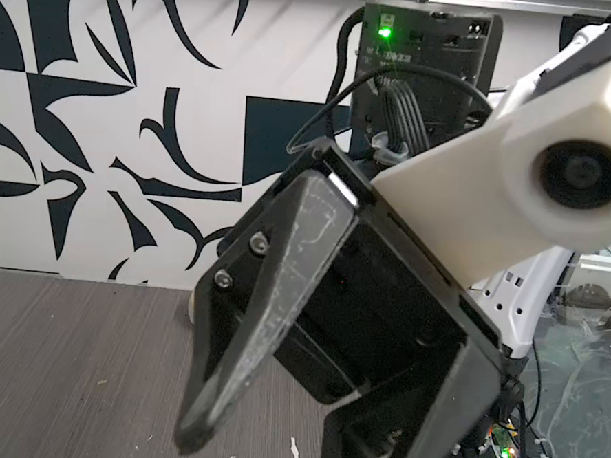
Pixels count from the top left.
**Question:** What distance is point <401, 206> from the camera at? In cm, please.
**Answer:** It's about 16.2 cm away.

**Question:** please estimate depth for point <542, 236>
In cm, please.
**Answer:** I'd say 13.7 cm.

**Question:** What's the depth to point <99, 201>? In cm, please.
**Answer:** 75.4 cm.

**Question:** If I drew a straight line from point <146, 125> to point <542, 236>, how long would it be? In cm, please.
**Answer:** The distance is about 66.5 cm.

**Question:** Compute the depth of point <592, 366> in camera coordinates. In cm, please.
**Answer:** It's roughly 69.9 cm from the lens.

